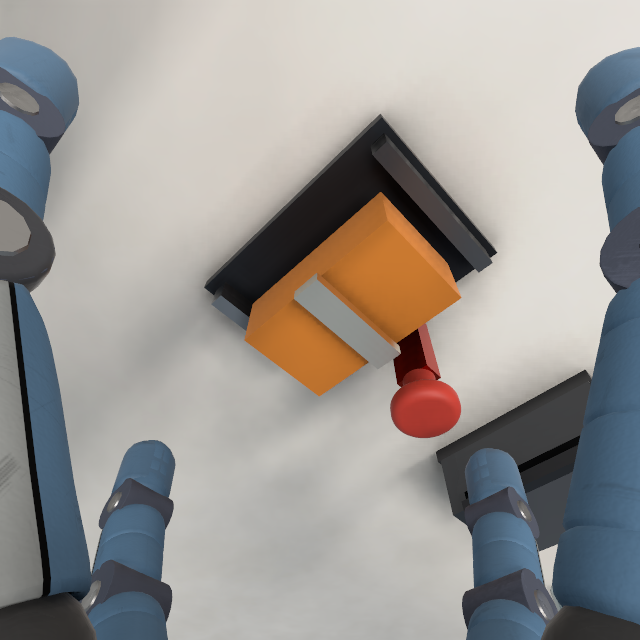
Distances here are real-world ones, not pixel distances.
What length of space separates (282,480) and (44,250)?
28.4 cm

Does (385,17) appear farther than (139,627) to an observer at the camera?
Yes

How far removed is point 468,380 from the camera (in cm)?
26.9

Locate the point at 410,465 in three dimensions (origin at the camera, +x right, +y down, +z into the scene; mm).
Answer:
(59, 94, 313)

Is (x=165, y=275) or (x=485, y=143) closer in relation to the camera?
(x=485, y=143)

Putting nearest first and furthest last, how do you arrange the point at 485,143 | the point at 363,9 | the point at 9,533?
the point at 9,533 < the point at 363,9 < the point at 485,143

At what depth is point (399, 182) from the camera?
186 millimetres

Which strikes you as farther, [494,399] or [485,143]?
[494,399]

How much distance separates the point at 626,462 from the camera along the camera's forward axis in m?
0.047

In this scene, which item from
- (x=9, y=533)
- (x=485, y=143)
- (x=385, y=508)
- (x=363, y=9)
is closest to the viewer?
(x=9, y=533)

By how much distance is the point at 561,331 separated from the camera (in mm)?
248

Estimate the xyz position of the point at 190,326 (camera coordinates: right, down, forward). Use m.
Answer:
(-0.067, 0.003, 0.250)

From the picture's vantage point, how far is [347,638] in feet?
1.528

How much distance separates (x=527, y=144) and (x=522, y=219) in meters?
0.033

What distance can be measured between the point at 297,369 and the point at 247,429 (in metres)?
0.106

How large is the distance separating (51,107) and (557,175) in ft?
0.616

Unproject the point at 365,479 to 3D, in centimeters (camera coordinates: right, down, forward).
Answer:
(3.0, 10.6, 32.2)

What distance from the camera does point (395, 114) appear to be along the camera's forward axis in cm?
18.9

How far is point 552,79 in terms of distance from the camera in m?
0.181

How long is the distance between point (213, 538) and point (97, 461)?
0.363 ft

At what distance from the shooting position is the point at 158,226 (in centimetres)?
21.8

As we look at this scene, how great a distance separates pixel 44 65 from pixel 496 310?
210 mm

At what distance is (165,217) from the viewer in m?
0.215
